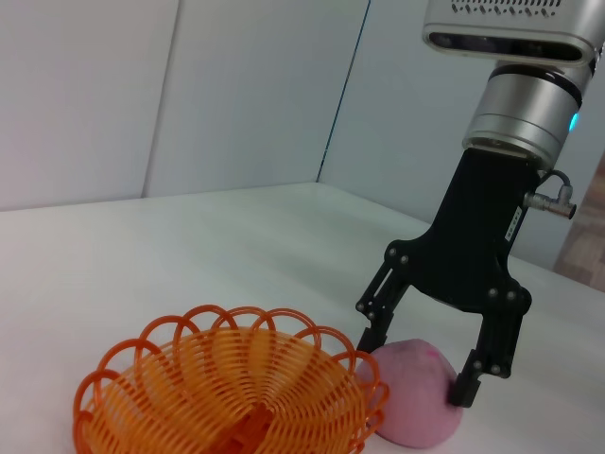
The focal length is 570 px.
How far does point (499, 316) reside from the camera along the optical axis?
29.6 centimetres

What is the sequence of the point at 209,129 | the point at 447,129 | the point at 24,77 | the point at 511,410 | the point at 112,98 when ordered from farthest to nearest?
the point at 447,129, the point at 209,129, the point at 112,98, the point at 24,77, the point at 511,410

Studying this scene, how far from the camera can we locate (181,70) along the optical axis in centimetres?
57.4

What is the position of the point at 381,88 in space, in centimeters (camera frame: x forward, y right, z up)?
(82.3, 12.1, 20.2)

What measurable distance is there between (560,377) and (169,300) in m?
0.31

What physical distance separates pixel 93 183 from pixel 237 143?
0.20 metres

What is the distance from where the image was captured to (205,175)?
0.67m

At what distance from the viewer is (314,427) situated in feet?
0.95

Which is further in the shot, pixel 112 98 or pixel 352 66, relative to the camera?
pixel 352 66

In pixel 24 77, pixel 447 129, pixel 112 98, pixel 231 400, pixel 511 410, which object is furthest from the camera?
pixel 447 129

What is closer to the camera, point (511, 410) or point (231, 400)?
point (231, 400)

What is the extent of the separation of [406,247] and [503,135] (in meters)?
0.08

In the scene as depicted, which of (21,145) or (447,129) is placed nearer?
(21,145)

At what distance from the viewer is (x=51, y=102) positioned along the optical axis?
0.47 m

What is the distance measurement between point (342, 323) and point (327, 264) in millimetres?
122

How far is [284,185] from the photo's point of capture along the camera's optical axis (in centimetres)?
81.5

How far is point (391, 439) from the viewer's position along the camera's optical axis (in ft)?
1.04

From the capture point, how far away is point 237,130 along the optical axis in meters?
0.68

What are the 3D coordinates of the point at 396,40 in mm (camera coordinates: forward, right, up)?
(803, 139, 263)

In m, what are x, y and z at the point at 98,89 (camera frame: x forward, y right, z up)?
(0.505, -0.172, 0.122)

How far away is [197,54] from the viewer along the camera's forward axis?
58.2 cm

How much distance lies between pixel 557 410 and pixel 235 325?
24.0cm

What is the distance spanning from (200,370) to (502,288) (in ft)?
0.53
